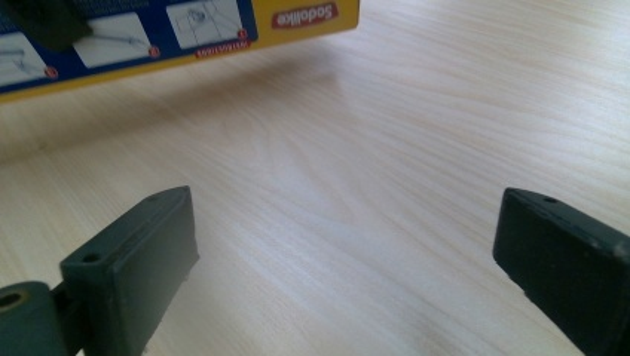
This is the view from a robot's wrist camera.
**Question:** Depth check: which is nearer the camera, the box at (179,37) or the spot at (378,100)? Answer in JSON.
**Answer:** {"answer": "box at (179,37)"}

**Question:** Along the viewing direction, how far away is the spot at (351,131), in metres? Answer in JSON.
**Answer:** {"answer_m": 0.21}

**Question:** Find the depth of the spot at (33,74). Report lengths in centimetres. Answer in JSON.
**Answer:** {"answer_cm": 18}

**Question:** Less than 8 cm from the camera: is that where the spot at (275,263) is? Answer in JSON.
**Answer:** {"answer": false}

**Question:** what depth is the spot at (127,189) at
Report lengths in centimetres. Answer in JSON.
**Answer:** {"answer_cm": 20}

